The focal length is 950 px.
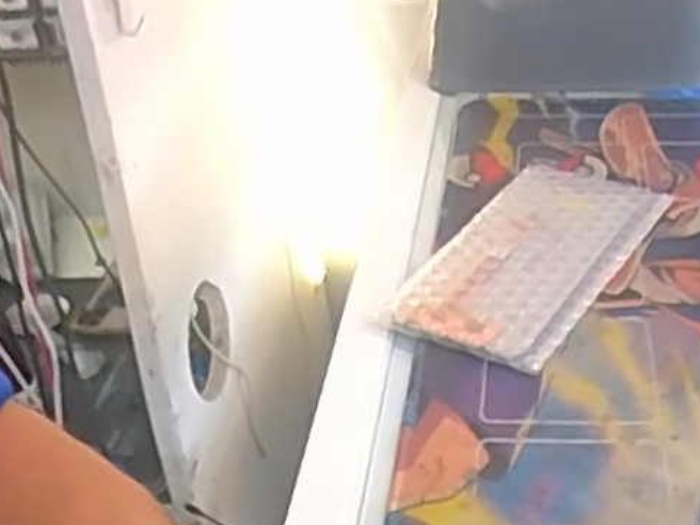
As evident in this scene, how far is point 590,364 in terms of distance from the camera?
1.358 feet

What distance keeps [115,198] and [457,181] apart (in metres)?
0.247

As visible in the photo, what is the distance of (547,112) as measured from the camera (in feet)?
2.080

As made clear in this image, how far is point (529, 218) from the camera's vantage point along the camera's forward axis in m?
0.509

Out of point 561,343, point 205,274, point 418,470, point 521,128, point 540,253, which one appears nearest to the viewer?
point 418,470

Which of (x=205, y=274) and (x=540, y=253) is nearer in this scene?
(x=540, y=253)

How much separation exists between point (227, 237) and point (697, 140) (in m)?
0.399

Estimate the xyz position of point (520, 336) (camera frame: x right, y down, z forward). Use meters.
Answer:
(0.078, 0.034, 0.427)

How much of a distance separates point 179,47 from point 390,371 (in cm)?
51.1

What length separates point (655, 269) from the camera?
471mm

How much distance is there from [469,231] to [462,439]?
0.145 m

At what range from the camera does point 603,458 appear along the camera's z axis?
0.367 metres

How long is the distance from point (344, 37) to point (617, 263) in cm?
63.0

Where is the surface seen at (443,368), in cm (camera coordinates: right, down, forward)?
(4.2, 4.8, 42.7)

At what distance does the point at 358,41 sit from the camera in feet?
3.367

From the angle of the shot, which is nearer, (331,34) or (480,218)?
(480,218)

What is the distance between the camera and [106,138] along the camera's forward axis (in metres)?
0.675

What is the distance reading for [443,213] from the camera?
540mm

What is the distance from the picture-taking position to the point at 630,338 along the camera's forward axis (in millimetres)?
427

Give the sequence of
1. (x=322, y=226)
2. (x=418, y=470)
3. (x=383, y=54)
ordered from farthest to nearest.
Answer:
(x=322, y=226) > (x=383, y=54) > (x=418, y=470)

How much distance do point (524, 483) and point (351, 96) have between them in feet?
2.486

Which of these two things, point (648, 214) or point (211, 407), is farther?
point (211, 407)

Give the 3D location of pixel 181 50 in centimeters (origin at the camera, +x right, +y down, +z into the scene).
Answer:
(-13.8, -17.6, 85.1)
